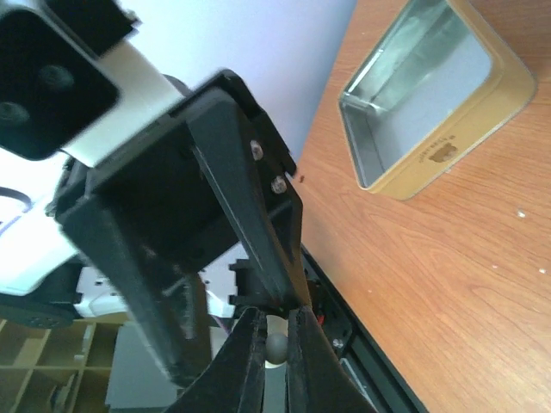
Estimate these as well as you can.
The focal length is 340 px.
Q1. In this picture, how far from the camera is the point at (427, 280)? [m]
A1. Around 0.353 metres

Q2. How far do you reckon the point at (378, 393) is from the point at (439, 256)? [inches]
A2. Around 6.9 inches

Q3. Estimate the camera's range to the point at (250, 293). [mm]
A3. Around 447 millimetres

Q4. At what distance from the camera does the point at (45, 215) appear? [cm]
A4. Around 27.8 centimetres

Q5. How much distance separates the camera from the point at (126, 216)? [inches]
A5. Around 5.3 inches

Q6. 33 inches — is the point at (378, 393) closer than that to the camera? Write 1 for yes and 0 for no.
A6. 1

